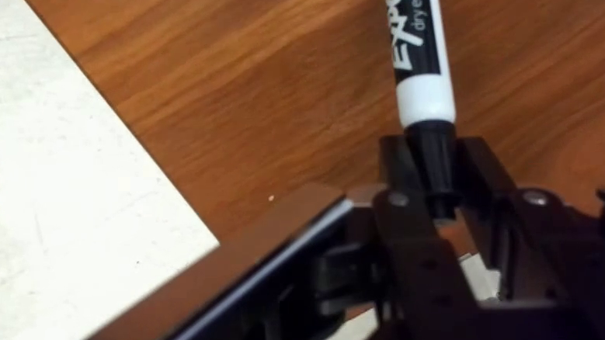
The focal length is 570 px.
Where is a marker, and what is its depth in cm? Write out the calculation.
Pixel: (425, 103)
Endpoints: (391, 42), (444, 35)
Size in the image = sqrt((444 - 391)**2 + (42 - 35)**2) = 53 px
True size ~ 1.6 cm
Distance = focal length * true size / size in the image = 570 * 1.6 / 53 = 17.2 cm
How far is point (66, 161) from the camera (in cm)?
105.7
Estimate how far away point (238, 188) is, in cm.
25.6
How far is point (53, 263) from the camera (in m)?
1.132
